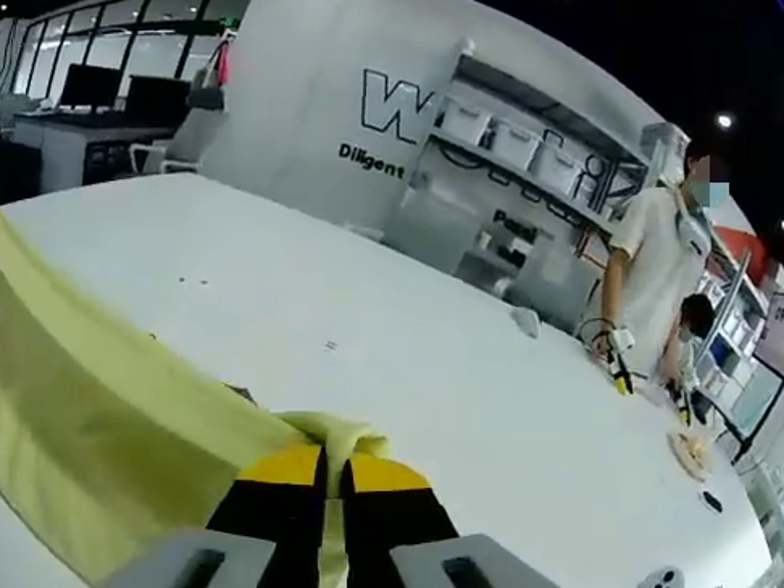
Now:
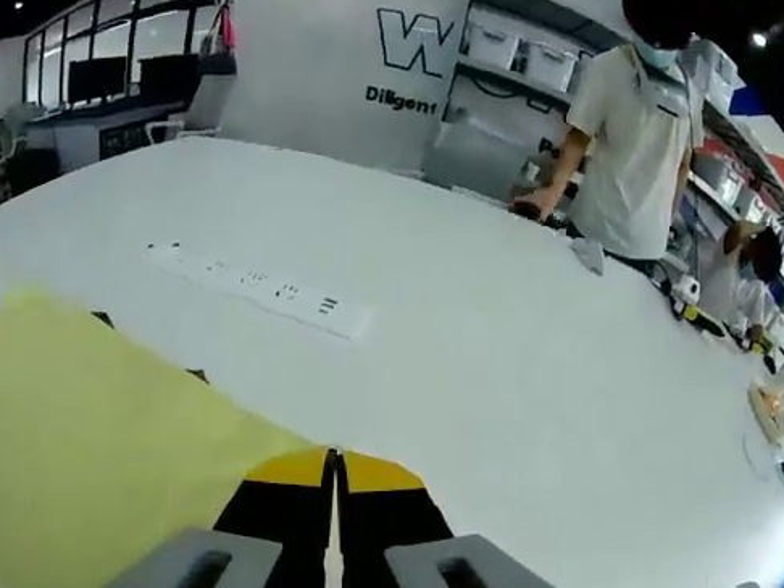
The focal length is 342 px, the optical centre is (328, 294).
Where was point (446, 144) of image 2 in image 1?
[408, 208]
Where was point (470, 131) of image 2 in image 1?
[432, 197]
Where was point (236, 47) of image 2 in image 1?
[227, 84]
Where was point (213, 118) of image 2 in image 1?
[195, 151]
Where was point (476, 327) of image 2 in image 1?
[434, 370]
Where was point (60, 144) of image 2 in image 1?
[46, 146]
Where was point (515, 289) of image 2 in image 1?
[463, 346]
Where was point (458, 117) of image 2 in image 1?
[423, 182]
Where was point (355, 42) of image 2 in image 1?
[339, 99]
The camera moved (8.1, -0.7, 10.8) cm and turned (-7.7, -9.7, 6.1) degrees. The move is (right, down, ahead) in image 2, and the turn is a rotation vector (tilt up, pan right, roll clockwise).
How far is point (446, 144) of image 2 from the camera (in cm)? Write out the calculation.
Match in image 1: (408, 208)
Lens distortion: too large to triangulate
Estimated depth: about 156.7 cm
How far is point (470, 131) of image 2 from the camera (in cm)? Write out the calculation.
Match in image 1: (432, 197)
Lens distortion: too large to triangulate
Estimated depth: about 150.4 cm
